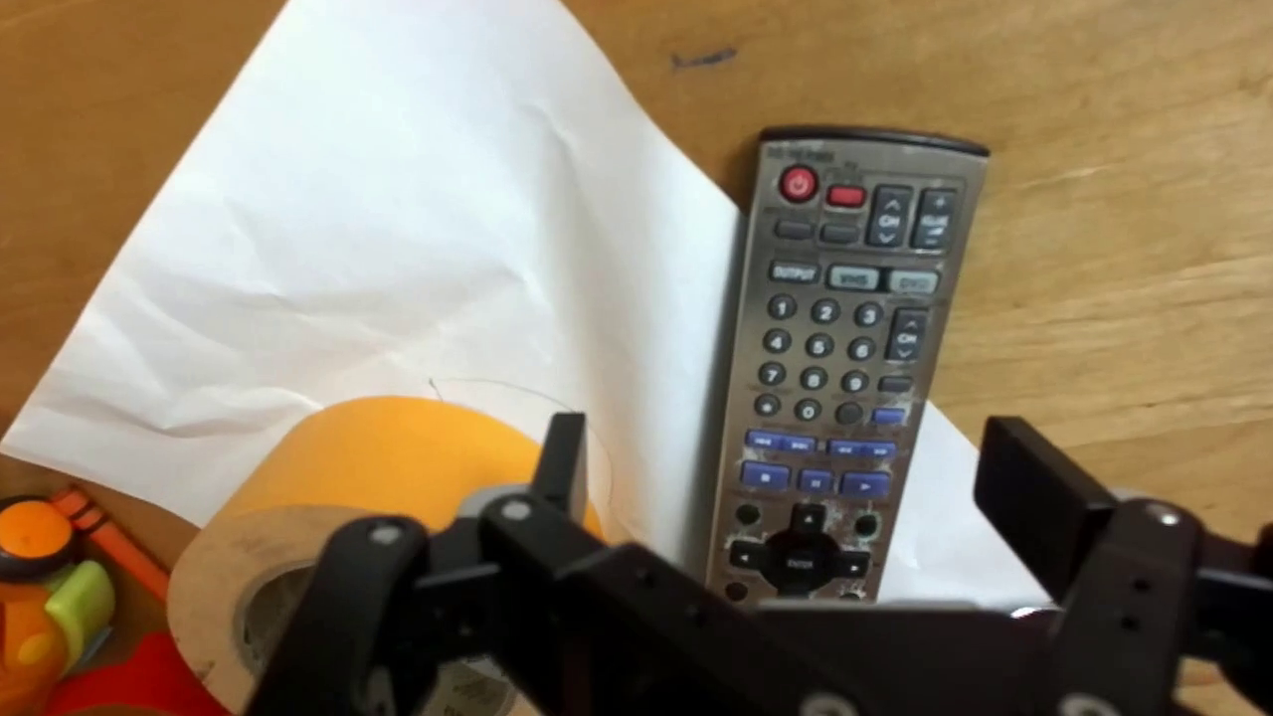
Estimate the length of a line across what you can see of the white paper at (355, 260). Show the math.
Real size ~ 15.5 cm
Edges: (126, 243), (725, 288)
Apparent size = sqrt((725 - 126)**2 + (288 - 243)**2) = 601 px
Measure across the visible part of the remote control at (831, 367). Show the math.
Real size ~ 5.0 cm
Edges: (733, 354), (930, 381)
Apparent size = sqrt((930 - 733)**2 + (381 - 354)**2) = 199 px
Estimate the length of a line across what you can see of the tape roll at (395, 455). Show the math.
Real size ~ 10.4 cm
Edges: (176, 642), (467, 408)
Apparent size = sqrt((467 - 176)**2 + (642 - 408)**2) = 373 px
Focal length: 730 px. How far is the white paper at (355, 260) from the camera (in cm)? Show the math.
Depth = focal length * real size / apparent size = 730 * 15.5 / 601 = 18.8 cm
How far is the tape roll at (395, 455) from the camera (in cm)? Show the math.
Depth = focal length * real size / apparent size = 730 * 10.4 / 373 = 20.4 cm
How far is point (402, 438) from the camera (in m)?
0.202
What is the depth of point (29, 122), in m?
0.186
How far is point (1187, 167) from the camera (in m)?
0.170
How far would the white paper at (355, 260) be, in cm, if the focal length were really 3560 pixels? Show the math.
Depth = focal length * real size / apparent size = 3560 * 15.5 / 601 = 91.8 cm
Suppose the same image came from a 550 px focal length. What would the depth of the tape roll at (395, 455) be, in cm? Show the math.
Depth = focal length * real size / apparent size = 550 * 10.4 / 373 = 15.3 cm
